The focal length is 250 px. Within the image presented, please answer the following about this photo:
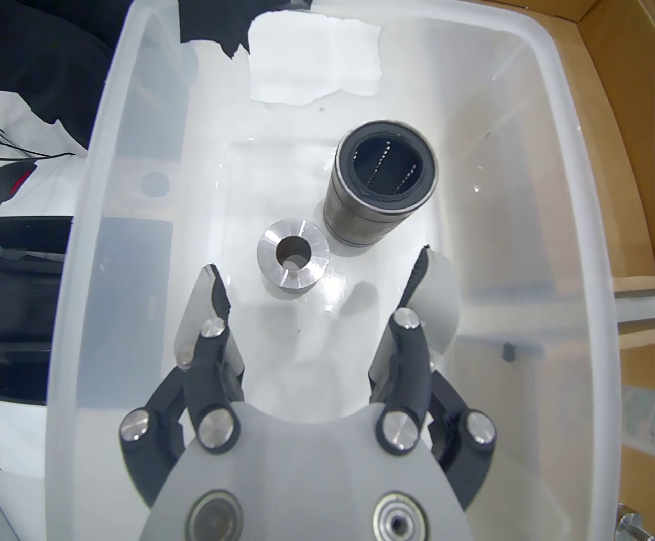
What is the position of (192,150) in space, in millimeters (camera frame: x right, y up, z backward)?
(-89, 78, -169)

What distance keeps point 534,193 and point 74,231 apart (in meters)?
0.188

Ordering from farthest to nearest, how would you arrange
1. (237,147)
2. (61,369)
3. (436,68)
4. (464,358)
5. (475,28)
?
(237,147) > (464,358) > (436,68) > (475,28) > (61,369)

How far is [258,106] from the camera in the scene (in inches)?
6.34

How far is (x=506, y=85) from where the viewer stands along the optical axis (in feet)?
0.400

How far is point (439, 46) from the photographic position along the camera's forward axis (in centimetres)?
11.8

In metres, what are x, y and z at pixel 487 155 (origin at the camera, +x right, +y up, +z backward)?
(0.100, 0.062, -0.139)

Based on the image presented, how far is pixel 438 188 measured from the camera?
189 mm

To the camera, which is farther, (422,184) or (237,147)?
(237,147)

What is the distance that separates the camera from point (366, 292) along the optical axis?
177 mm

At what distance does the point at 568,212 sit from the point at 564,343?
5.4 cm

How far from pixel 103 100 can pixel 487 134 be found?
19.1cm

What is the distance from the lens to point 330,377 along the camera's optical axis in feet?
0.545

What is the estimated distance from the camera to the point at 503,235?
127 millimetres

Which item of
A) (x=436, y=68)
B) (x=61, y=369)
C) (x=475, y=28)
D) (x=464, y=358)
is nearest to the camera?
(x=61, y=369)

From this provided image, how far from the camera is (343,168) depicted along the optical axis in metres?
0.118

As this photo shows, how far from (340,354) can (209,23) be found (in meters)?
0.201

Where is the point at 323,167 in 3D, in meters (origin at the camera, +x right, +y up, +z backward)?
(0.003, 0.073, -0.192)

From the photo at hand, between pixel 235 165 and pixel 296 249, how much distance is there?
0.098 meters

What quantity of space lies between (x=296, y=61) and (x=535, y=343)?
186mm

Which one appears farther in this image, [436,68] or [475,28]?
[436,68]

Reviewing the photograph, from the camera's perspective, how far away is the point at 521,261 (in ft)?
0.377

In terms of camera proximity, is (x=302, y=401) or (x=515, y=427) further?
(x=302, y=401)
